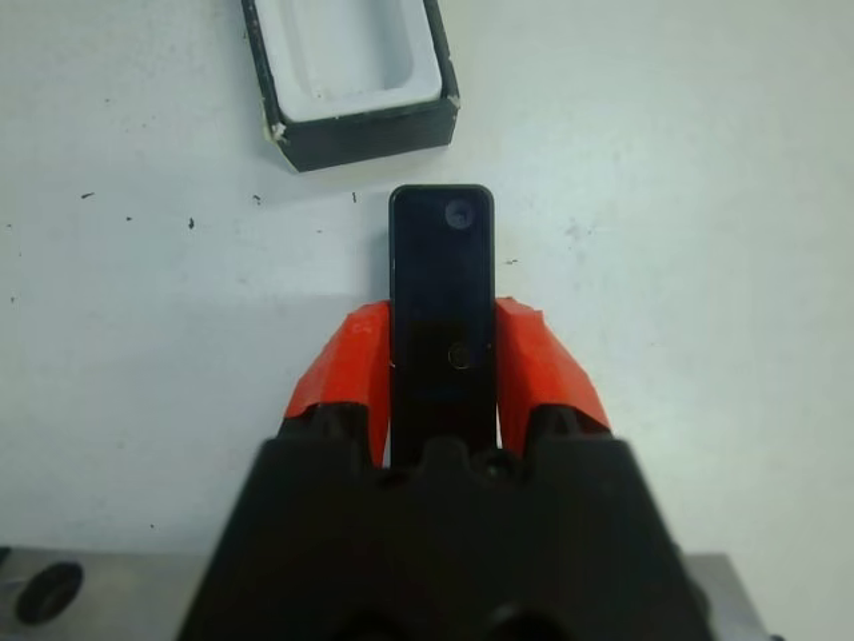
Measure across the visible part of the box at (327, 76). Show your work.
Actual size ≈ 4.8 cm
Edge pixels: (260, 89), (449, 53)
Size in pixels = √((449 − 260)² + (89 − 53)²) = 192 px
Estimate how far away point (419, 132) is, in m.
0.111
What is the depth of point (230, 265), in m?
0.115
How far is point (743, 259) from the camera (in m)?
0.130
